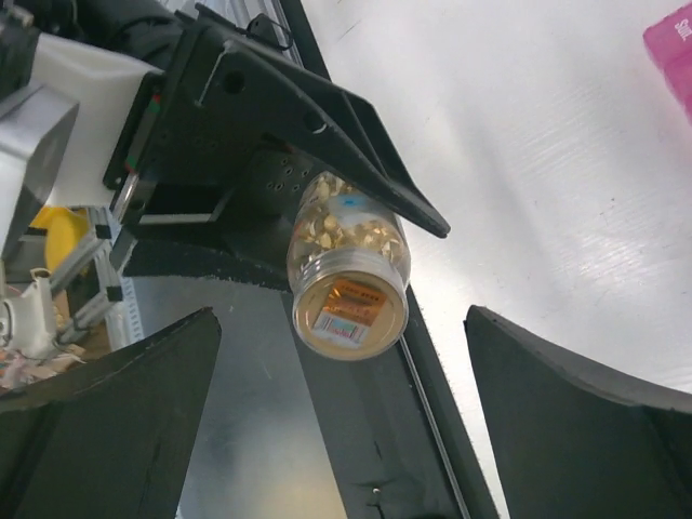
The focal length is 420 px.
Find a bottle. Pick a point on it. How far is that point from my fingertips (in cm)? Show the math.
Where the fingertips would meet: pixel (343, 315), depth ≈ 14.9 cm
Bottle: pixel (349, 256), depth ≈ 14.3 cm
Forward = object depth - fingertip depth = 14.3 - 14.9 = -0.6 cm
Right of the fingertips ≈ 0.2 cm
Down from the fingertips ≈ -2.0 cm
Distance = sqrt(forward^2 + right^2 + down^2) = sqrt((-0.6)^2 + 0.2^2 + (-2.0)^2) = 2.1 cm
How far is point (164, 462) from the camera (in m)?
0.102
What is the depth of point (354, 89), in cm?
45.7
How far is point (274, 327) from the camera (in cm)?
51.7
